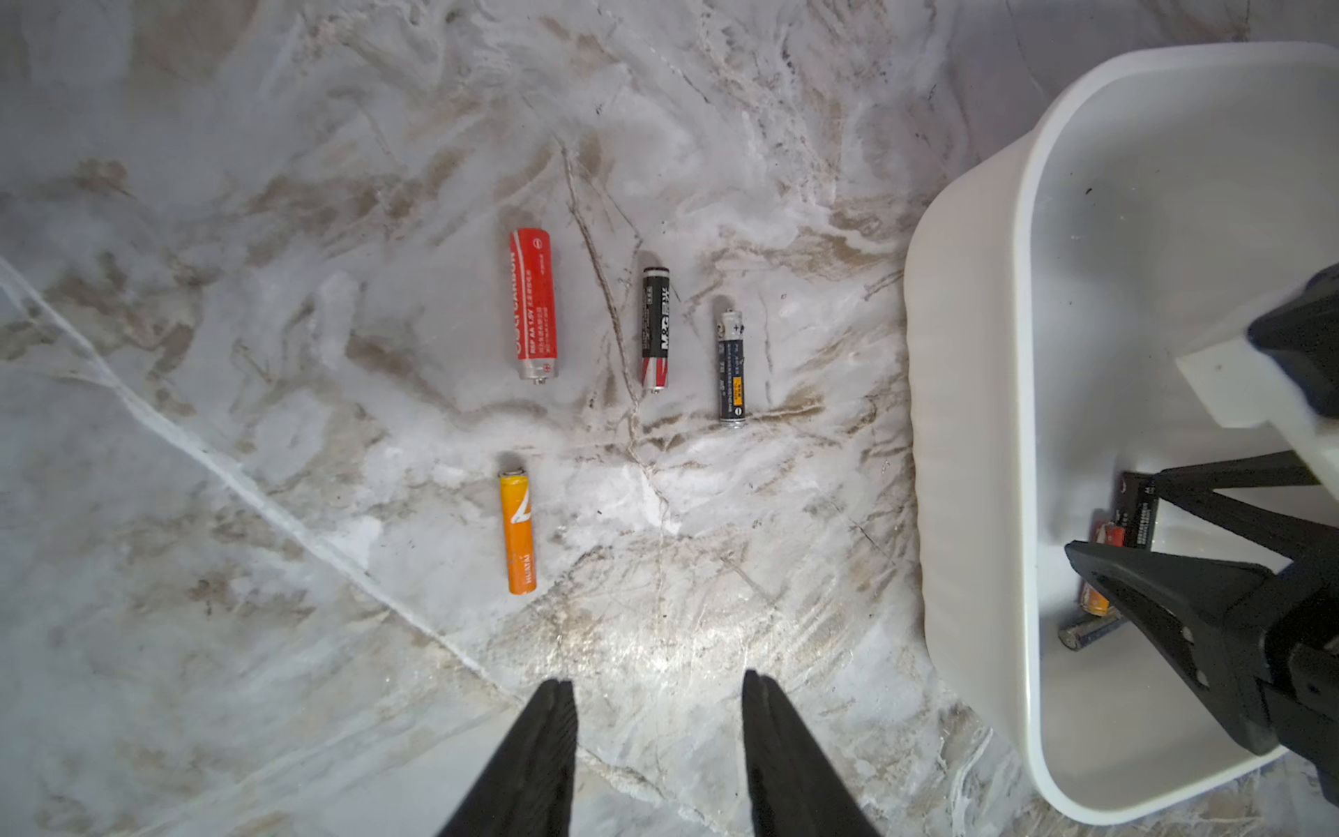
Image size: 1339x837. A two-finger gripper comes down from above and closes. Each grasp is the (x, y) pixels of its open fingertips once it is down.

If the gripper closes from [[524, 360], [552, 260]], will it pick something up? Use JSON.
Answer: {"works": false, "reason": "too_narrow"}

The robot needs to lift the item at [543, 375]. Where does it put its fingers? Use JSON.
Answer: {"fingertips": [[487, 313], [587, 308]]}

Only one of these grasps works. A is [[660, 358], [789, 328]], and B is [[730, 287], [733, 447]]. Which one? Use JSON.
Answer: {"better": "B", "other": "blocked"}

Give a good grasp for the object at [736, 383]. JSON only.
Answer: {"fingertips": [[690, 372], [762, 366]]}

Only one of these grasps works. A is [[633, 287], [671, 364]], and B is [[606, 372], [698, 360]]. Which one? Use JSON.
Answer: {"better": "B", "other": "too_narrow"}

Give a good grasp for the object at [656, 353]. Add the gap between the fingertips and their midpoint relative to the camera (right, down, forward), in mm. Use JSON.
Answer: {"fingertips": [[614, 330], [689, 331]], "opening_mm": 29, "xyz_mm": [-4, -38, 181]}

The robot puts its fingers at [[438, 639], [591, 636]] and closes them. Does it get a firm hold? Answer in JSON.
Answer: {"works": false, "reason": "misses"}

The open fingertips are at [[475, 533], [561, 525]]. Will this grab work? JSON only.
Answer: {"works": true}

